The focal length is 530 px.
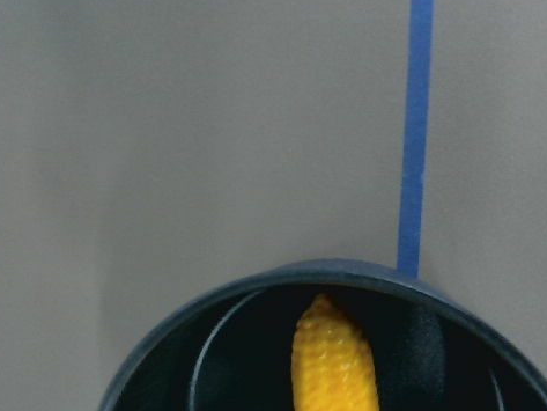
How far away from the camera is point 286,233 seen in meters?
0.267

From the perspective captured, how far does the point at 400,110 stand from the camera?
256mm

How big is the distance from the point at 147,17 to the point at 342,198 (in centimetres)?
13.7

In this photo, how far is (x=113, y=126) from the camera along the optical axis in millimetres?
282

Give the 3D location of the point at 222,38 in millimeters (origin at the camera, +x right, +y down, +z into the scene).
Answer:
(-26, -84, 271)

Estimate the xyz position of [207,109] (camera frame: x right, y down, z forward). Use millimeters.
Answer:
(-34, -49, 273)

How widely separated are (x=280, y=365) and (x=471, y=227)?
0.111 meters

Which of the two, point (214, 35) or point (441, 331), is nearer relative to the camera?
point (441, 331)

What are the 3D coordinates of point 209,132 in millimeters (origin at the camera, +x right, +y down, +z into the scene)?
(-32, -37, 273)

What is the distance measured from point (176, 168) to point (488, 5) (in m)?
0.168

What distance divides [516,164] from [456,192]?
0.029 meters

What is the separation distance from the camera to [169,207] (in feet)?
0.911

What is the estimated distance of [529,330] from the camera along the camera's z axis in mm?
248

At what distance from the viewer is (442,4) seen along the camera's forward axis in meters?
0.252

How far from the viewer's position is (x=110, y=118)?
282mm

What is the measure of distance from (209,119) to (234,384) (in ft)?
0.434

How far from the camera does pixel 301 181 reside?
0.870ft

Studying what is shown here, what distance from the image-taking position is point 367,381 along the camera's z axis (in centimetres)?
21.6

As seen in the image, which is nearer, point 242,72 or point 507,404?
point 507,404

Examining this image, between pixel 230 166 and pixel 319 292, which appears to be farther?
pixel 230 166

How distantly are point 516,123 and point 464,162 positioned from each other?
29 mm
